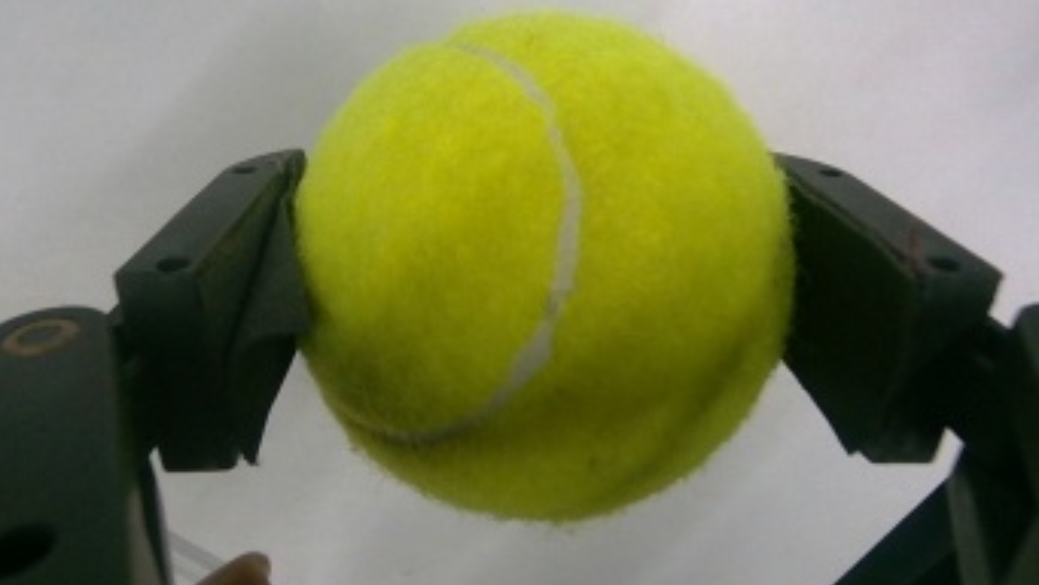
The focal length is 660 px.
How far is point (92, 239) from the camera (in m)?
0.148
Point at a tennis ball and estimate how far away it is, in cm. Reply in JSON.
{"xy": [543, 202], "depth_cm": 7.1}
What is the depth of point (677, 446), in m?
0.077
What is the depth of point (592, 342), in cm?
7.0
